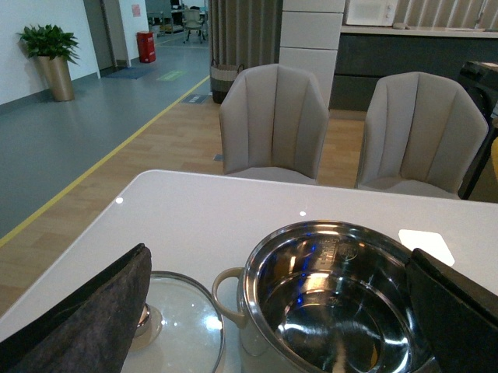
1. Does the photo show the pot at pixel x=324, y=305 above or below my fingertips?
Below.
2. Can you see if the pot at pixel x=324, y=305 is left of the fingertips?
No.
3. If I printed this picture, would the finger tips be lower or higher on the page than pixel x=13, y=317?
Higher.
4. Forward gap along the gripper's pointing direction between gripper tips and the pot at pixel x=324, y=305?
22.4cm.
